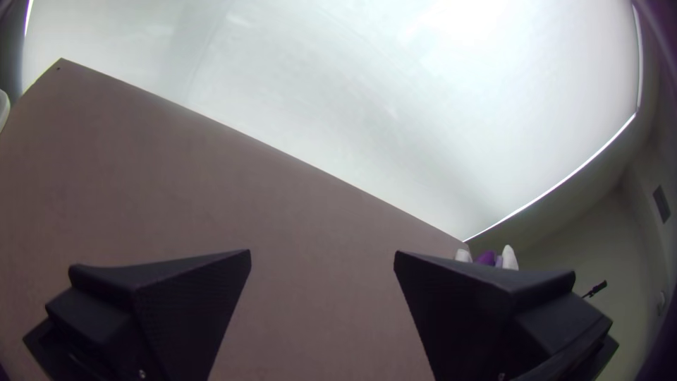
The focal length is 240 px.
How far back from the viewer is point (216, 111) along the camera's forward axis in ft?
1.446

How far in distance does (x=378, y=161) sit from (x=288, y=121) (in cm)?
25.0

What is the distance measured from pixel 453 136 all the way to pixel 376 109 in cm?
23.9

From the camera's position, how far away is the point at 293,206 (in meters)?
0.343

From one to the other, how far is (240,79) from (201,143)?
17.9 cm

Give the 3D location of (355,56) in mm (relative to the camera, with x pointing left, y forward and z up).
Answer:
(-61, 389, 253)

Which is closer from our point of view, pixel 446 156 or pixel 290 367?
pixel 290 367

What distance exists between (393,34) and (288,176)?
31.6 centimetres

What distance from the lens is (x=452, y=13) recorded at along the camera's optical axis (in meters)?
0.309

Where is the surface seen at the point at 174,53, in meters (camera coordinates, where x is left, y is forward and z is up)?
(0.265, 0.326, 0.255)

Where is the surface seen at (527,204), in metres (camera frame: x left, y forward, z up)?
(-0.967, 0.835, -0.043)

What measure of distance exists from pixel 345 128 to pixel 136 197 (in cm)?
42.4

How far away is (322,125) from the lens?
503 mm

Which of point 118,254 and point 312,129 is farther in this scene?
point 312,129

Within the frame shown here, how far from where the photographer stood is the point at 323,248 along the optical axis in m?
0.338

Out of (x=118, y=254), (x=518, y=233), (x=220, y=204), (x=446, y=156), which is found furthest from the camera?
(x=518, y=233)

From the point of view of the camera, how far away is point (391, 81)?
43.5cm

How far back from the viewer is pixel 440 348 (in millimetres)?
65

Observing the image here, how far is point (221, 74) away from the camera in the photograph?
0.381 meters

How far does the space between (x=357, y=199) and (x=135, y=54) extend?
52.0 centimetres

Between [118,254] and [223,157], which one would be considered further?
[223,157]

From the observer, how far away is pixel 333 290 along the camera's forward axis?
12.19 inches

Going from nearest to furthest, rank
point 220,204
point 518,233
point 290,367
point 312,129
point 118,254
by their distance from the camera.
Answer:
point 118,254, point 290,367, point 220,204, point 312,129, point 518,233
